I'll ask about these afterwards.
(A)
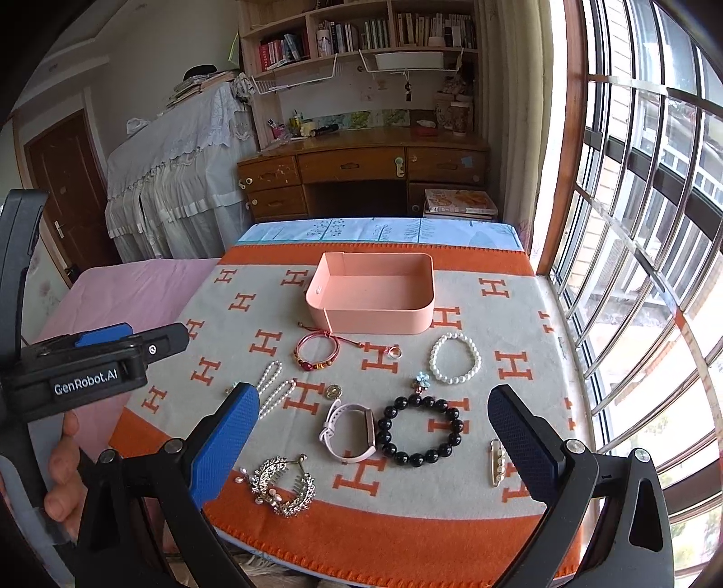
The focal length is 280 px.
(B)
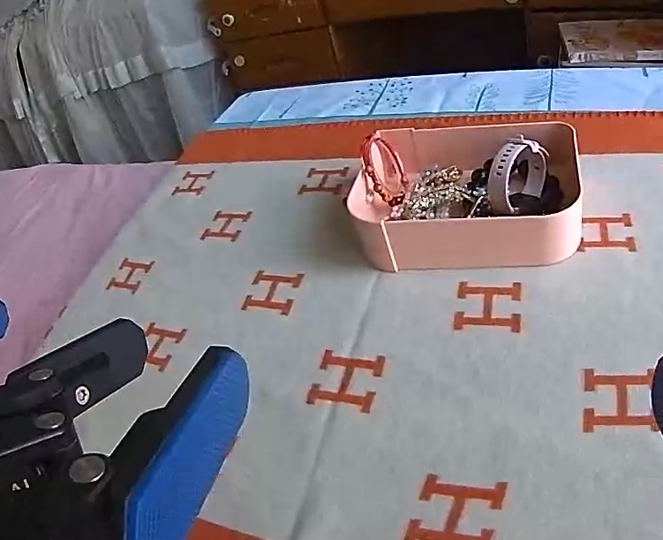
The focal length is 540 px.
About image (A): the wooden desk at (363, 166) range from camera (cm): 110.1
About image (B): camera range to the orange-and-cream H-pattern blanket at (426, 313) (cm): 37.8
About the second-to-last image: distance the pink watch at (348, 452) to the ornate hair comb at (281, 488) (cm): 8.7
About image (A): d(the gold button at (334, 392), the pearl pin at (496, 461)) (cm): 20.5
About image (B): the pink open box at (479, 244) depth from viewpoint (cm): 37.8
